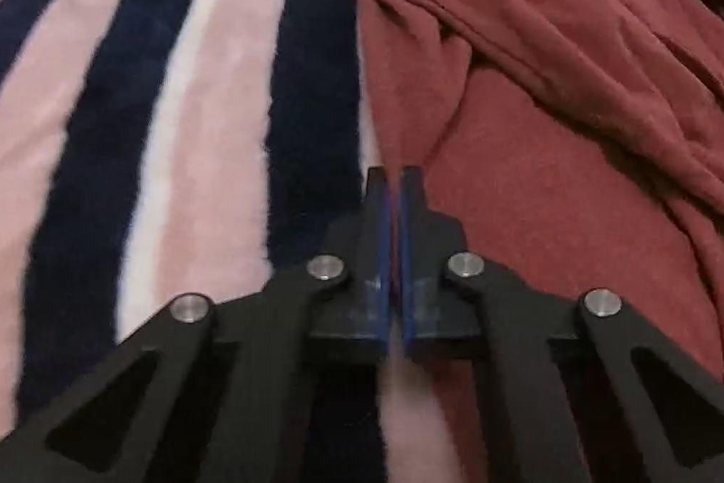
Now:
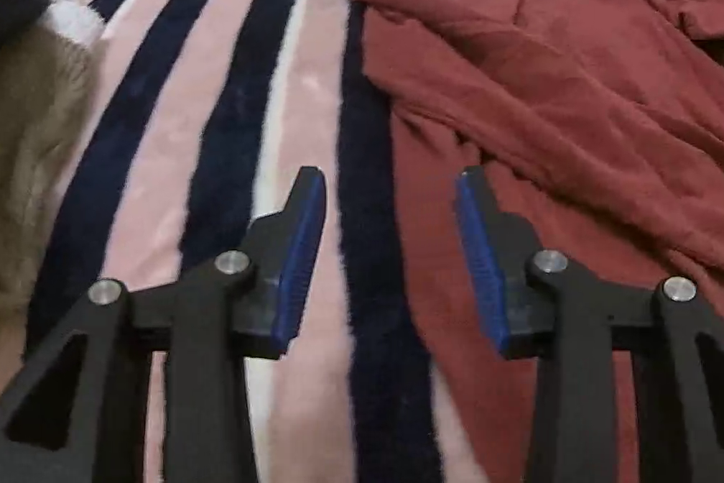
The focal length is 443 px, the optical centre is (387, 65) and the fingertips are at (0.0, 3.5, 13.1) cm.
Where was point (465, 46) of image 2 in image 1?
out of view
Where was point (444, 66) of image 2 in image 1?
out of view
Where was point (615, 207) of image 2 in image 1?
[626, 132]
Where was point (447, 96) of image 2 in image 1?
out of view
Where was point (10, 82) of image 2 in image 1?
out of view
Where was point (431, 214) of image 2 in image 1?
[400, 107]
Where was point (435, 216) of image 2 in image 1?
[405, 110]
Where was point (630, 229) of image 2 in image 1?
[638, 163]
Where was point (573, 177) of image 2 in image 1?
[577, 89]
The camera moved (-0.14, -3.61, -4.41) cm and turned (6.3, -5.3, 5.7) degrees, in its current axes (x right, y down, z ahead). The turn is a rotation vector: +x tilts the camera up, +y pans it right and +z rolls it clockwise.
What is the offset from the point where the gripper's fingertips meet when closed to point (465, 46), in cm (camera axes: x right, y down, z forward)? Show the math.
Same point in image 1: out of view, so can't triangulate
Depth by eye ≈ 25.3 cm
Right of the camera = (x - centre x) · depth / focal length = (465 - 387) · 25.3 / 443 = 4.5 cm
Down from the camera = (y - centre y) · depth / focal length = (46 - 65) · 25.3 / 443 = -1.1 cm
Offset = (right, down, depth) - fingertips = (4.5, -1.1, 25.3) - (0.0, 3.5, 13.1) = (4.5, -4.6, 12.2) cm
If I closed now, would that point be between the fingertips? no
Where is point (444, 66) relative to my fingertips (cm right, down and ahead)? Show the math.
Same point in image 1: out of view, so can't triangulate
Depth by eye ≈ 24.2 cm
Right of the camera = (x - centre x) · depth / focal length = (444 - 387) · 24.2 / 443 = 3.1 cm
Down from the camera = (y - centre y) · depth / focal length = (66 - 65) · 24.2 / 443 = 0.1 cm
Offset = (right, down, depth) - fingertips = (3.1, 0.1, 24.2) - (0.0, 3.5, 13.1) = (3.1, -3.4, 11.1) cm
If I closed now, would that point be between the fingertips? no
